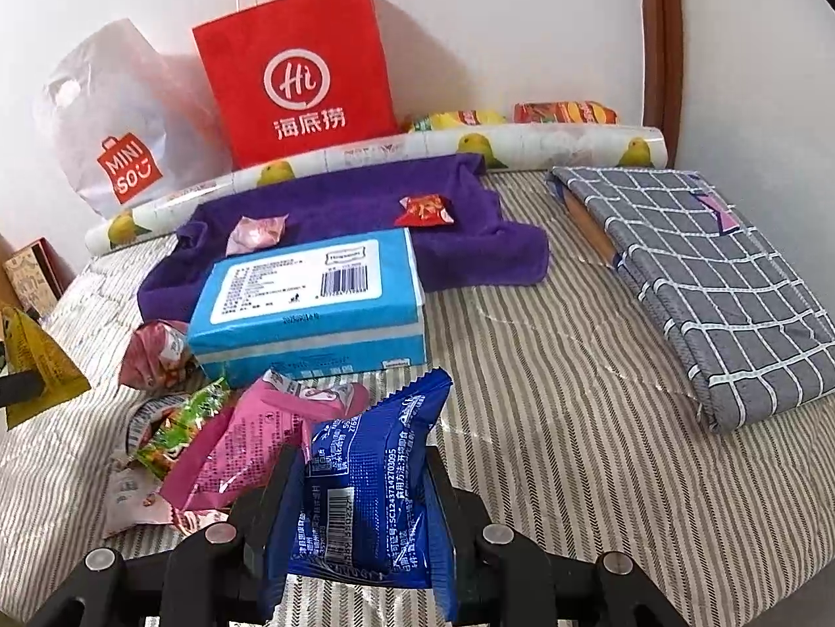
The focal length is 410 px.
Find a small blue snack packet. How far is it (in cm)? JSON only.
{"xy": [360, 527], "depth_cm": 9.9}
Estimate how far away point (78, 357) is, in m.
0.366
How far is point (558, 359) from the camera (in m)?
0.253
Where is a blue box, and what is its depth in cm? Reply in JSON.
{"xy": [338, 305], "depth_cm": 24.0}
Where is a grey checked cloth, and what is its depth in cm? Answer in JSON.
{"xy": [671, 263], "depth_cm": 24.8}
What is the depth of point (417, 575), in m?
0.092
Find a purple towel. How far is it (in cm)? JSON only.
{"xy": [484, 248], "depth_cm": 30.0}
